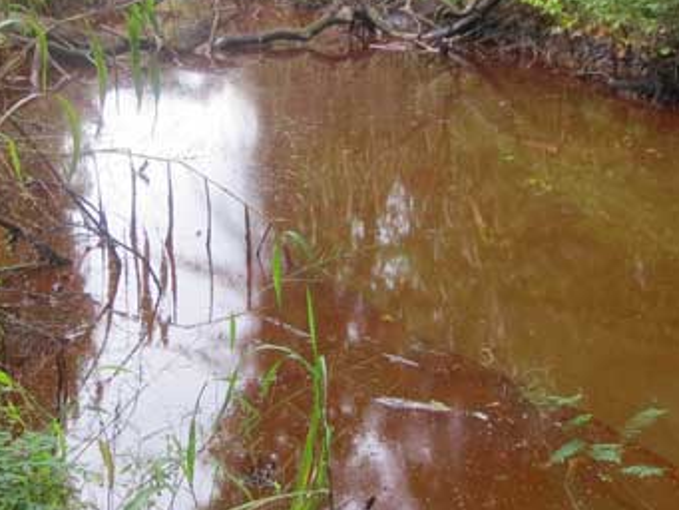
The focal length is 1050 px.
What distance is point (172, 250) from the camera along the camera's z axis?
12.5ft

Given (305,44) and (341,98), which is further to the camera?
(305,44)

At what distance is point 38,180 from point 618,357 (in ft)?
7.05

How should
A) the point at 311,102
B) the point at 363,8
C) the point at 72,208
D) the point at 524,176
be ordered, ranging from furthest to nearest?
the point at 363,8
the point at 311,102
the point at 524,176
the point at 72,208

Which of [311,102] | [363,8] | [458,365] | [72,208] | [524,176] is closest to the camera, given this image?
[458,365]

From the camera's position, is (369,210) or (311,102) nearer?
(369,210)

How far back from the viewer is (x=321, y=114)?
632cm

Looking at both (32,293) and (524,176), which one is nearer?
(32,293)

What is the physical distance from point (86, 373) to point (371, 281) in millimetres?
1214

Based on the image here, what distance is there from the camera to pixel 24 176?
3.84 meters

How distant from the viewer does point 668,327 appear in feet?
12.0

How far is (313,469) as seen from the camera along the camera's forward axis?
2695mm

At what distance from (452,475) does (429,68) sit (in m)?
5.21

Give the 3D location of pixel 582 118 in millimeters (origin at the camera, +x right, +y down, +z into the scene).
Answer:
(1391, -798, 6246)

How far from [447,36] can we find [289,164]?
3077mm

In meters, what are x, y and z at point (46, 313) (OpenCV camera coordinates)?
(-0.99, 0.20, 3.47)

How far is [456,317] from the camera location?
3.72 meters

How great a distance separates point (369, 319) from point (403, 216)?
3.68ft

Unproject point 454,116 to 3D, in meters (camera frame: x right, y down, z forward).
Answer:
(0.68, -0.83, 6.35)

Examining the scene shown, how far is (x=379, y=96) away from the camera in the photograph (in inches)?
268

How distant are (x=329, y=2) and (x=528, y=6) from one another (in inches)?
89.1

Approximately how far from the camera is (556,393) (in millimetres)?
3227

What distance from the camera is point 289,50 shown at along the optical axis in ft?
26.7
